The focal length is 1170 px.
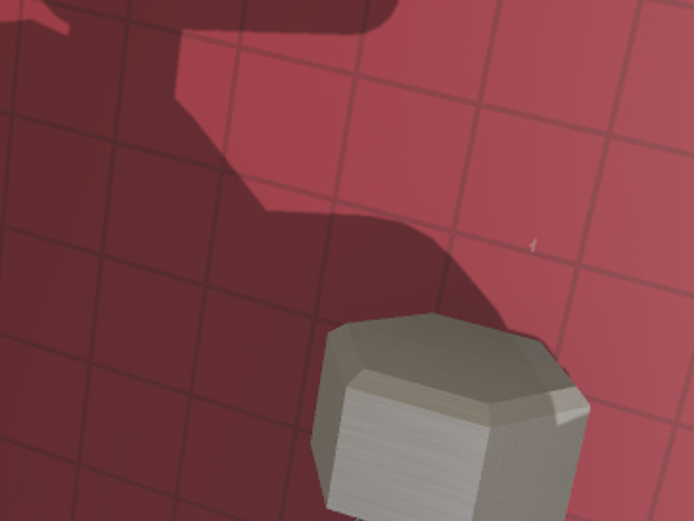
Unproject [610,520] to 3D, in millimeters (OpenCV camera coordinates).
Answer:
(37, 37, 163)

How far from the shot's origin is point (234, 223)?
0.176 meters

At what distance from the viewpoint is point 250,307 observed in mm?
178

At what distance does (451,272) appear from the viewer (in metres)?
0.165

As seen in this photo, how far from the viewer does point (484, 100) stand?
158mm

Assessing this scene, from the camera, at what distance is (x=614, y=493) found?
162 mm

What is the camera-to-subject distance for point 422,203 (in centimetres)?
16.4

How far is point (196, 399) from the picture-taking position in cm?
18.5

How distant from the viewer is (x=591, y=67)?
15.2 centimetres
